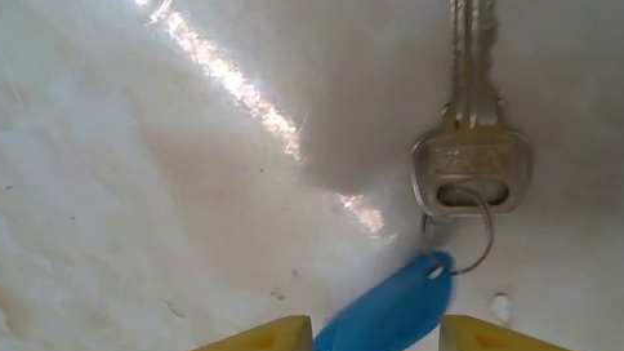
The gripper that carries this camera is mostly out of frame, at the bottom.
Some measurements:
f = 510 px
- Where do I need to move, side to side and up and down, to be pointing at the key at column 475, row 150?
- Right 0.8 inches, up 1.0 inches.
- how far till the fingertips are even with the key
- 1.0 inches.
